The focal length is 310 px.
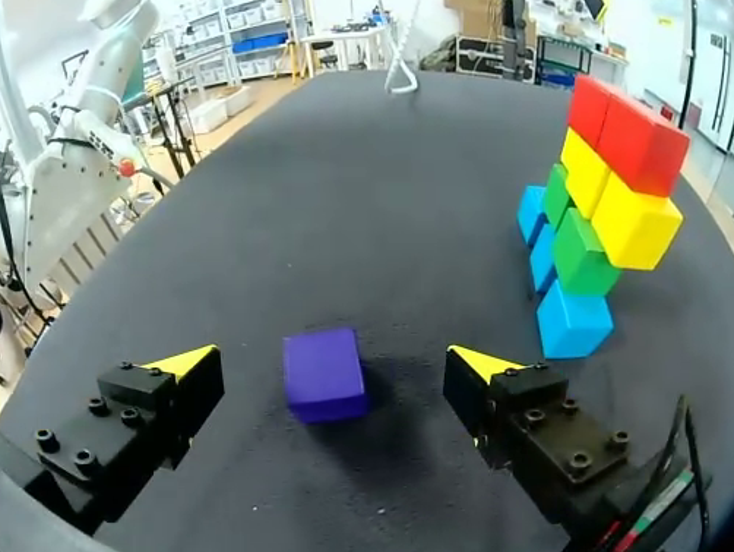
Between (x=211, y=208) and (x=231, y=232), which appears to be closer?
(x=231, y=232)

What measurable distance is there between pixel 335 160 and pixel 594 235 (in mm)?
235

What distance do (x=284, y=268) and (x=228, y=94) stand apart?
3.41 m

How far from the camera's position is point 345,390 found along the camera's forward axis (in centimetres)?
10.7

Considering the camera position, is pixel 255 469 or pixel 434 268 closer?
pixel 255 469

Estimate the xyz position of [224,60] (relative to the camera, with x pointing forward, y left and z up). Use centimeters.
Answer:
(327.9, 201.3, 304.4)

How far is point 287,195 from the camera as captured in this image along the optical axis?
9.66 inches

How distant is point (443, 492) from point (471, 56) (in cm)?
394.1

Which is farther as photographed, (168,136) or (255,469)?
(168,136)

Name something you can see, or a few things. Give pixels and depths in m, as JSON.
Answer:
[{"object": "purple cube", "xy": [323, 371], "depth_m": 0.112}]

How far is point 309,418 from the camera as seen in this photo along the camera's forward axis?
0.12 meters

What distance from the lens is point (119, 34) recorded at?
30.9cm

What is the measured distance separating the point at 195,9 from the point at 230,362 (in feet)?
18.29

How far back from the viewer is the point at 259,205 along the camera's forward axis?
23.8cm

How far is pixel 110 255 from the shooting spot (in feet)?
0.68

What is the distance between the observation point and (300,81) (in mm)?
3351

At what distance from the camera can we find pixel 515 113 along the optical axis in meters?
0.36

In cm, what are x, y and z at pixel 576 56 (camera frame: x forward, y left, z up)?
(249.9, -279.4, 265.7)
